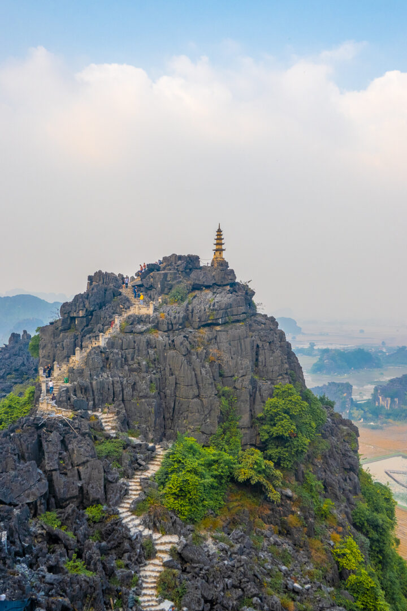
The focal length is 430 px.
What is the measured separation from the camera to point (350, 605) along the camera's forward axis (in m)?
28.2

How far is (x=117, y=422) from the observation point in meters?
36.1

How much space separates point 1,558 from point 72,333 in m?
35.6

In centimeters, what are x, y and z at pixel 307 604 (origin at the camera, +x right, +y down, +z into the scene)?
(610, 1749, 2503)

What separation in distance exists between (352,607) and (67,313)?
132 ft

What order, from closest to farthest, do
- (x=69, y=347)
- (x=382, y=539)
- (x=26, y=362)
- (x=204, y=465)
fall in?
(x=204, y=465) < (x=382, y=539) < (x=69, y=347) < (x=26, y=362)

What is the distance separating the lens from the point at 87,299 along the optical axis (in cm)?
5228

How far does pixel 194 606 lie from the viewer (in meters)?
20.3

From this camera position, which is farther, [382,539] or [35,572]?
[382,539]

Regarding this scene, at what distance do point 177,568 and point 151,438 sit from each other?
15.5m

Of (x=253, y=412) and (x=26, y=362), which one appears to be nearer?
(x=253, y=412)

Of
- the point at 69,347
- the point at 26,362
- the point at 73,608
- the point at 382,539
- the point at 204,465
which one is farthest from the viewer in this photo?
the point at 26,362

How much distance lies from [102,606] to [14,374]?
5513 cm

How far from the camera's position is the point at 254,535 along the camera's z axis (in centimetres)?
3061

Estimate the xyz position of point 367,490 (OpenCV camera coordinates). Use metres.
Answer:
(18.07, 20.31, 47.06)

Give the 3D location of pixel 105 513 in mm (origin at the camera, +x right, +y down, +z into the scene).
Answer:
(-5869, 12432, 25594)

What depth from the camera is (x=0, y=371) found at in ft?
220

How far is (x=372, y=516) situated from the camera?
41.3 m

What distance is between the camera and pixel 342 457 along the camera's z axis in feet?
158

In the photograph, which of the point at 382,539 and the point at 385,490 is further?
the point at 385,490

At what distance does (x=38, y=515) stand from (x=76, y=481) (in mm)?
3326

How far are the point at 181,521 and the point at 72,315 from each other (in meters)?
31.6

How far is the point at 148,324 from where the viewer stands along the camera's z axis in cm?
4591
